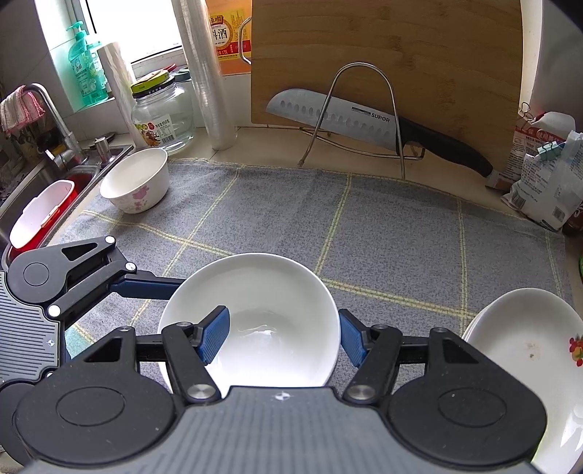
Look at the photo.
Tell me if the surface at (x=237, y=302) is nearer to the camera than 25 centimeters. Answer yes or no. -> Yes.
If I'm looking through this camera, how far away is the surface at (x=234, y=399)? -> Estimated at 5.3 centimeters.
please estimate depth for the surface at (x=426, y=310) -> That's 21.1 centimeters.
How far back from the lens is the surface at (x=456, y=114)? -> About 23.8 centimeters.
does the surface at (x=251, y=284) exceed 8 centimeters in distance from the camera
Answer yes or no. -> Yes.
